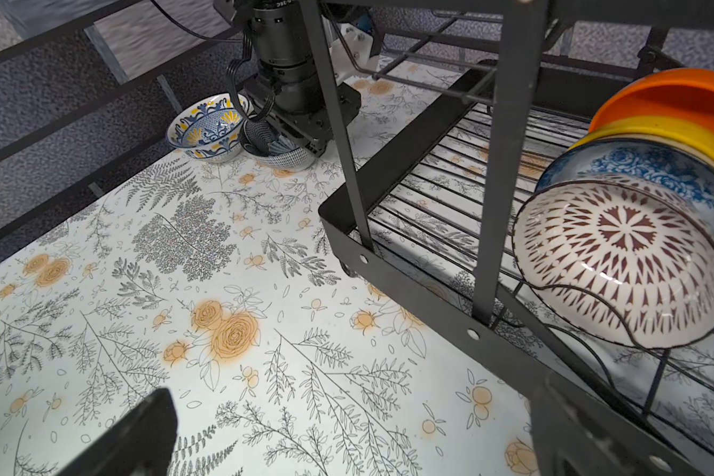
Prompt: If the camera pans right, will the white lattice bowl seen at (603,244) drift toward the middle of the frame?
Response: yes

Prompt: Suppose two copies of the orange bowl seen at (706,98) slid sideways at the same speed in opposite directions. Which way, left or right, is the one that exits the photo first going?
Response: right

